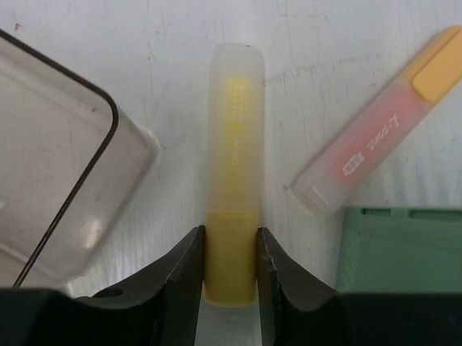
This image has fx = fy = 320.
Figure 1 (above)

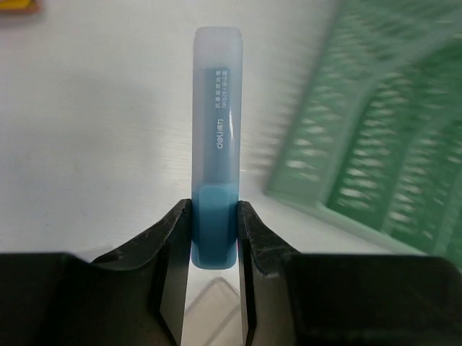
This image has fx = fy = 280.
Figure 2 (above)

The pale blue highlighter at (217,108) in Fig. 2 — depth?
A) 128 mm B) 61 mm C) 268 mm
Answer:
A
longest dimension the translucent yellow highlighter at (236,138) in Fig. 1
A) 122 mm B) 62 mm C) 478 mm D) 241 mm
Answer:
A
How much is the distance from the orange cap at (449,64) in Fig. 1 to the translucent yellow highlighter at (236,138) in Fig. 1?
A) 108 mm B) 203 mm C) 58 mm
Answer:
A
